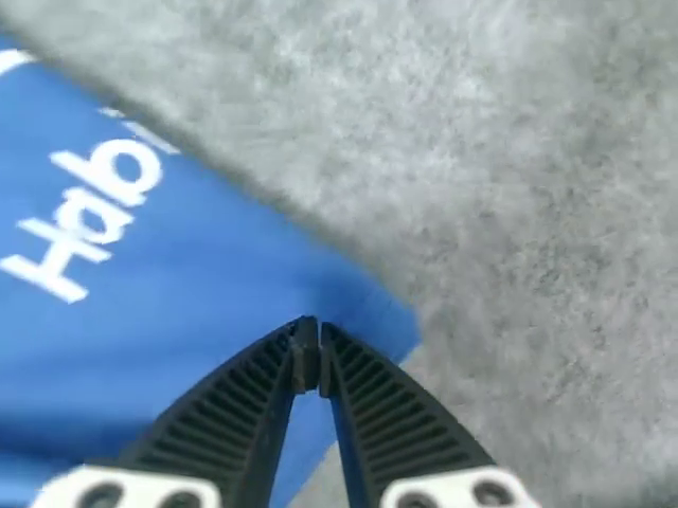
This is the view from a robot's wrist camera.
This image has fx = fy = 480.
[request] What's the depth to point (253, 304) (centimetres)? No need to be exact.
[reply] About 13 cm.
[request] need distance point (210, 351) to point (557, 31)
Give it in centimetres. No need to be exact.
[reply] About 13 cm.
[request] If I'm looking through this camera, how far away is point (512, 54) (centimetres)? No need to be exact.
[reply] About 13 cm.
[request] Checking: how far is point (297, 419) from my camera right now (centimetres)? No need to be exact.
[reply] About 14 cm.
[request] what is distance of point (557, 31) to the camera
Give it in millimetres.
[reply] About 126 mm.
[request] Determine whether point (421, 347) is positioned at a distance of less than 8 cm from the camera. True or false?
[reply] False.
